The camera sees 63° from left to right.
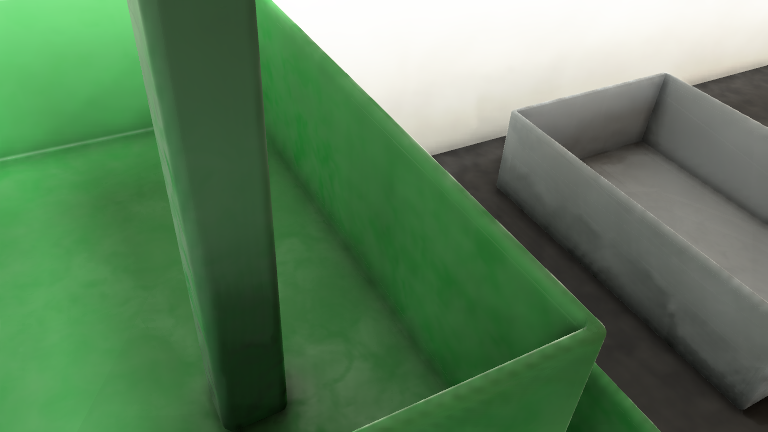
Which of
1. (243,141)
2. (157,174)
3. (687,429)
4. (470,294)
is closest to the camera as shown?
(243,141)

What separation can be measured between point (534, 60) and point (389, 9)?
15.90 inches

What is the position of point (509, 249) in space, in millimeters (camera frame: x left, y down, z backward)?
(-87, 23, -436)

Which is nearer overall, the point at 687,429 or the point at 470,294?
the point at 470,294

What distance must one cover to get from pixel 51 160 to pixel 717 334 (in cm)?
95.6

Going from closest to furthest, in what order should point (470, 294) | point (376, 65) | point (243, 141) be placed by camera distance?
1. point (243, 141)
2. point (470, 294)
3. point (376, 65)

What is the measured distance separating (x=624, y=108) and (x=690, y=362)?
1.960ft

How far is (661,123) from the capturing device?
1.39m

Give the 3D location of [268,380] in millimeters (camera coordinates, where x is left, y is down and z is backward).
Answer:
(97, 138, -526)

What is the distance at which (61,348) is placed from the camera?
60.2 cm

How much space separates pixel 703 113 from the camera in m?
1.29

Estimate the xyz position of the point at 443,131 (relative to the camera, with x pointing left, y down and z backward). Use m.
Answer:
(-0.128, -0.182, -1.355)

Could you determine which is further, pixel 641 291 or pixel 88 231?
pixel 641 291

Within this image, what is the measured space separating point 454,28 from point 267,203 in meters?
0.89

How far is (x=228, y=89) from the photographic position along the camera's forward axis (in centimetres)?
35.2

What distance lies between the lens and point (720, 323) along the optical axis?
895mm

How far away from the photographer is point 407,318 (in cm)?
62.9

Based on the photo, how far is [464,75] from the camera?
1290mm

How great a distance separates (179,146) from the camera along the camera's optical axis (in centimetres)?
36.0

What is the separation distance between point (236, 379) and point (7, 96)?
0.53 metres

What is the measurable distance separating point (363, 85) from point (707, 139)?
28.45 inches

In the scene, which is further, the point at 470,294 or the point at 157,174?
the point at 157,174

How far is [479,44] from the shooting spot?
1.26 metres
